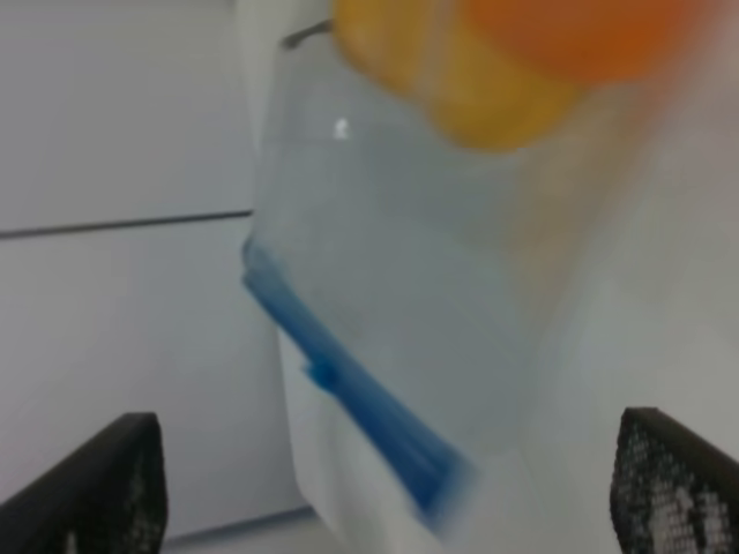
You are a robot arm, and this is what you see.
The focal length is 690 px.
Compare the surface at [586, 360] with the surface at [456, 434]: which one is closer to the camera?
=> surface at [586, 360]
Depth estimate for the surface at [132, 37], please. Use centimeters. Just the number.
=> 78.3
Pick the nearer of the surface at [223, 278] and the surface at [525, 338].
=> surface at [525, 338]
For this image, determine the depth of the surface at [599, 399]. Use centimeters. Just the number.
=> 24.8
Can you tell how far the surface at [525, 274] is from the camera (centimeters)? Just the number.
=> 27.8
